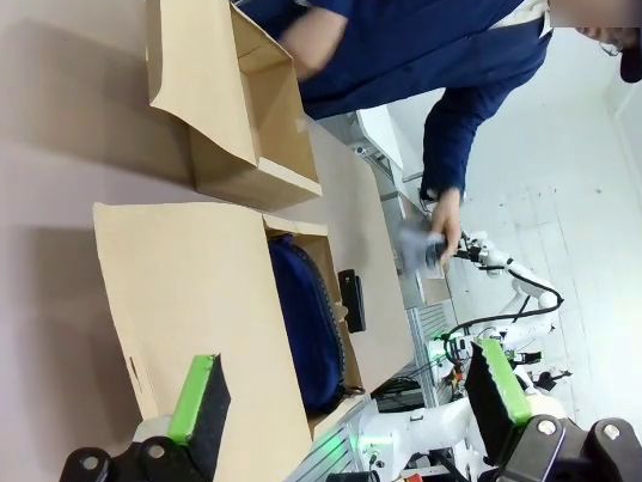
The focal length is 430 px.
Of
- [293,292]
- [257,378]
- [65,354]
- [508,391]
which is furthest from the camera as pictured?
[293,292]

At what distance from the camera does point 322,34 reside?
0.712 meters

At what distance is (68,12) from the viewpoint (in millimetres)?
344

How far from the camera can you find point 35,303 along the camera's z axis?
273 millimetres

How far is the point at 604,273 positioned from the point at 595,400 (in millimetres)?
1093

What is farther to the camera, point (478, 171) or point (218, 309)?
point (478, 171)

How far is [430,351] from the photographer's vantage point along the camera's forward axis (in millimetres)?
2518

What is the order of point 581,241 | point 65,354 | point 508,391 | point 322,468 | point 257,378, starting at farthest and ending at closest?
point 581,241, point 322,468, point 257,378, point 65,354, point 508,391

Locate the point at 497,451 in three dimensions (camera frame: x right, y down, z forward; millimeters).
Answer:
(50, 60, 107)

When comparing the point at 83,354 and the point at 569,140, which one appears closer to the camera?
the point at 83,354

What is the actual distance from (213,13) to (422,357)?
2373 millimetres

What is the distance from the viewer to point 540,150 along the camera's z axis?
3.562 metres

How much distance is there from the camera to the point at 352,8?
0.700 metres

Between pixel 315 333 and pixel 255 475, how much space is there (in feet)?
0.707

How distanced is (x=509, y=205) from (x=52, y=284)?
384.2 cm

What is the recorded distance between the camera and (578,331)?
3160 millimetres

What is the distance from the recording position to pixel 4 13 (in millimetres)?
270

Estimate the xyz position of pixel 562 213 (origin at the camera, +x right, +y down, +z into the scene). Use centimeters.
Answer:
(212.3, -24.8, 341.1)

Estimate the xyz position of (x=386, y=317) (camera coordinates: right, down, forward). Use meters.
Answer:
(0.169, 0.197, 1.095)

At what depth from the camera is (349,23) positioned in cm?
72.8

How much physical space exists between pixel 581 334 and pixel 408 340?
9.045 ft

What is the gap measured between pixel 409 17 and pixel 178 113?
57.7cm
